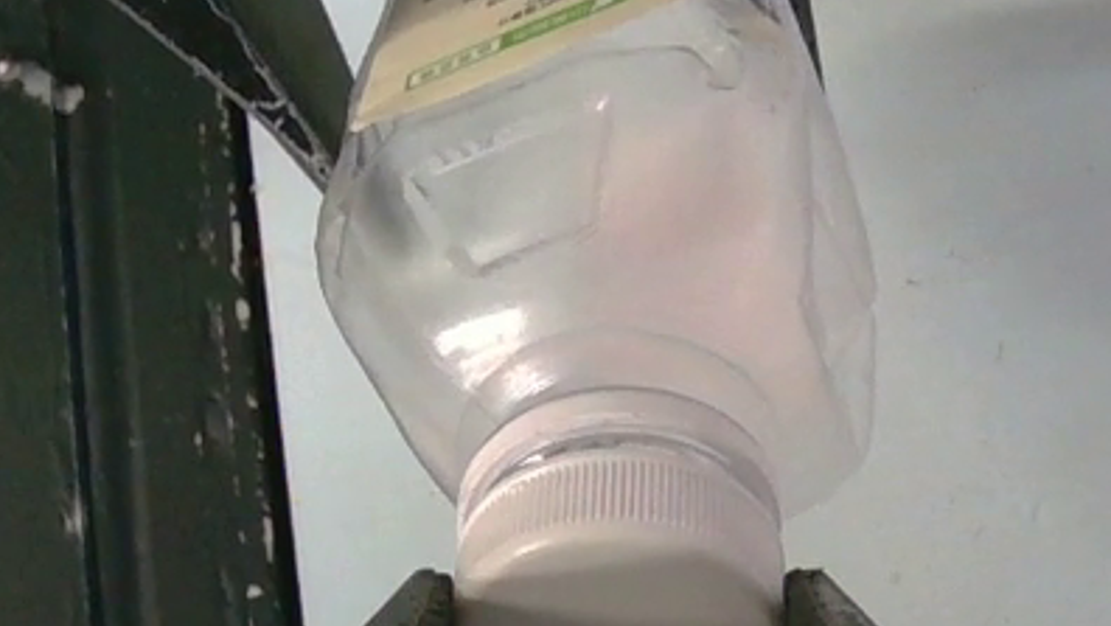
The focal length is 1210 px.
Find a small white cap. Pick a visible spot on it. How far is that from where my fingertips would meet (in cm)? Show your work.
Where the fingertips would meet: at (621, 594), depth ≈ 14.9 cm
Small white cap: at (621, 543), depth ≈ 13.1 cm
Ahead = object depth - fingertip depth = 13.1 - 14.9 = -1.8 cm
Right of the fingertips ≈ 0.0 cm
Down from the fingertips ≈ -0.8 cm
Total distance = √(ahead² + right² + down²) = √((-1.8)² + 0.0² + (-0.8)²) = 2.0 cm
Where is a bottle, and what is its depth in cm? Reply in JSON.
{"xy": [596, 265], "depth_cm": 15.5}
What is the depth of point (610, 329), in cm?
15.2
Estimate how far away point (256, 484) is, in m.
0.397
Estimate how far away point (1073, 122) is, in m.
0.422
